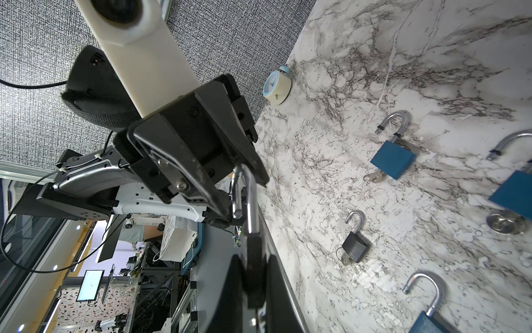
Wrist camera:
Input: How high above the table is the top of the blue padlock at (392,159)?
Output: 1.5 centimetres.
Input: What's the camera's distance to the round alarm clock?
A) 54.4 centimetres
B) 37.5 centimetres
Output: A
